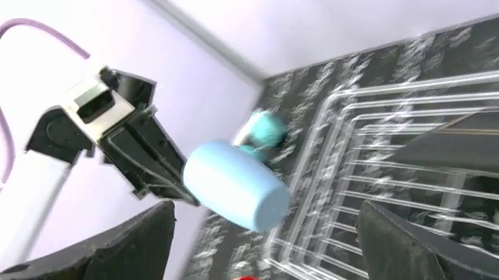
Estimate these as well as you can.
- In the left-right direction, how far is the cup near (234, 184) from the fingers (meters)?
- Left: 0.029 metres.
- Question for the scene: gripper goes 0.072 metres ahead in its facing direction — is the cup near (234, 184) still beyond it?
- Yep.
